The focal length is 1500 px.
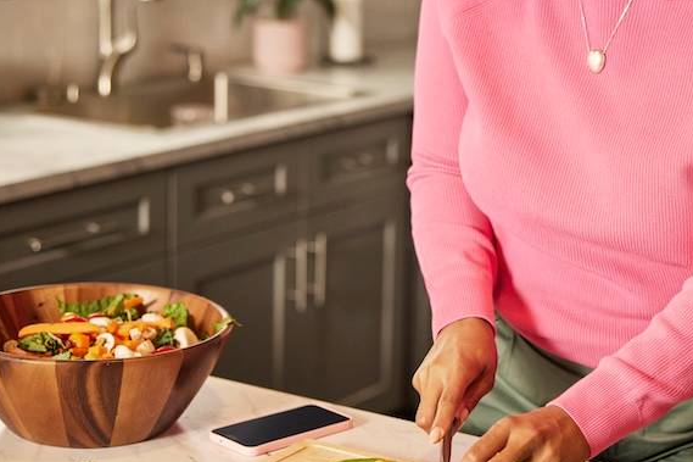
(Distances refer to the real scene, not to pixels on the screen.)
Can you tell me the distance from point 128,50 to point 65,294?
2.02 m

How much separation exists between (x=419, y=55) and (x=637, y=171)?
0.34 metres

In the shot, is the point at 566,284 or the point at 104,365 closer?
the point at 104,365

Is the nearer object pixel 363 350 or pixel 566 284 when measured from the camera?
pixel 566 284

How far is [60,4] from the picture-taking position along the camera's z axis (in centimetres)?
358

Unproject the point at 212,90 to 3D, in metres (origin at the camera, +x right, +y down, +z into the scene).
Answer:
(-0.35, -0.36, 3.92)

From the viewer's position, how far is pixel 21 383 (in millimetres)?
1428

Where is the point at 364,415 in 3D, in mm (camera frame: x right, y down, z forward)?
(19, 194, 1590)

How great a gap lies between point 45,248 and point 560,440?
1.60 metres

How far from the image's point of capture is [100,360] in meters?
1.42

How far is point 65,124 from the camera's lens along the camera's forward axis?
3.22m

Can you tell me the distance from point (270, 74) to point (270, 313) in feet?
2.69

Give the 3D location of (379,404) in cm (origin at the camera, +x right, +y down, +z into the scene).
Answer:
(9, 45, 392)

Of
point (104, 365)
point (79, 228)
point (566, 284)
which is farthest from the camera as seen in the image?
point (79, 228)

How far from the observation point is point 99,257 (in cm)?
292

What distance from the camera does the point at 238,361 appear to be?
339 centimetres

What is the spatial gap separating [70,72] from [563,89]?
221 centimetres

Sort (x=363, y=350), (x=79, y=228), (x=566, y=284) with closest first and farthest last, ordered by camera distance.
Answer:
(x=566, y=284) → (x=79, y=228) → (x=363, y=350)

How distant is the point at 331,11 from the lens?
4036mm

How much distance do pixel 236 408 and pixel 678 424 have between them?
0.49 m

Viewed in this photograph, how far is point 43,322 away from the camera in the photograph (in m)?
1.63

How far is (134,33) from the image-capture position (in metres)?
3.67

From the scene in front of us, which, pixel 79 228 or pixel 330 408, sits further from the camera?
pixel 79 228
